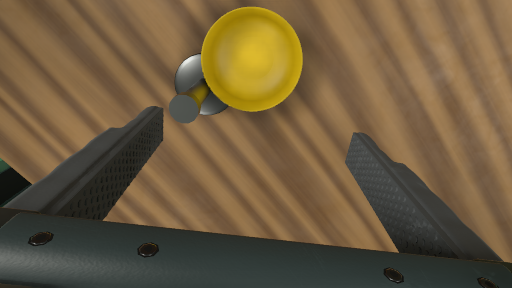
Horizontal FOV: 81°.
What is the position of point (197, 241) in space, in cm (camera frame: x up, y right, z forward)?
(-2.4, -1.4, 7.4)

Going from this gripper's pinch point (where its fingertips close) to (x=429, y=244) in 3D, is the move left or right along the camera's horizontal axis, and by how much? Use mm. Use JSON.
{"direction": "right", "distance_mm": 64}

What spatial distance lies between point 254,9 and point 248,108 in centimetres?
12.2

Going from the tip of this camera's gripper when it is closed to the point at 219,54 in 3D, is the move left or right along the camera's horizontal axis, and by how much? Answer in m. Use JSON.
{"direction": "left", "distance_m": 0.050}

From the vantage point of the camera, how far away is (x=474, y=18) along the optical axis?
39.2 centimetres

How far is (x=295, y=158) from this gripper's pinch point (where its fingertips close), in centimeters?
27.8

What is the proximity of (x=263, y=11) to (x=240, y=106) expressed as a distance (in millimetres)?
121

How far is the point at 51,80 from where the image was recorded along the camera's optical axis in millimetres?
442

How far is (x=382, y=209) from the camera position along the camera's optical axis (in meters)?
0.152

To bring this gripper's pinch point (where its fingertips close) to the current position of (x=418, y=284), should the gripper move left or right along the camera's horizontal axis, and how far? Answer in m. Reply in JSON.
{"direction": "right", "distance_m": 0.037}

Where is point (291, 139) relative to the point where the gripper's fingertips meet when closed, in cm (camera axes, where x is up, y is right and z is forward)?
(0.1, 5.4, 25.7)

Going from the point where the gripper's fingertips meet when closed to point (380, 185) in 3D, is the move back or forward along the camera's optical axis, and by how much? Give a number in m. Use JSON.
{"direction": "back", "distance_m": 0.051}

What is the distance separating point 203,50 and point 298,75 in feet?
0.405

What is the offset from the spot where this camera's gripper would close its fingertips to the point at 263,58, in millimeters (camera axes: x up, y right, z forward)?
(112, 9, 205)

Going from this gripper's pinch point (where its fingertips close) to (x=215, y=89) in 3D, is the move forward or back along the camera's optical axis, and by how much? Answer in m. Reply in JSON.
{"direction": "forward", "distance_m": 0.189}

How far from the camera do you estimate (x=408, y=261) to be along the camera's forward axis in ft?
0.255

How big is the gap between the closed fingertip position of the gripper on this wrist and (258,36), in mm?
238

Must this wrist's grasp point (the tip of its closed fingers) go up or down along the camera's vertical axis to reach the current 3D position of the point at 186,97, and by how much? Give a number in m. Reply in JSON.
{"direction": "up", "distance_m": 0.043}

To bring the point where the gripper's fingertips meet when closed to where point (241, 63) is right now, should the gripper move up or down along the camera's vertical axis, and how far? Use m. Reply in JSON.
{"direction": "up", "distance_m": 0.106}

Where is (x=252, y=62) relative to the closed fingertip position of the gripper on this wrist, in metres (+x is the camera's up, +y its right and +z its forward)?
(0.107, -0.006, 0.207)
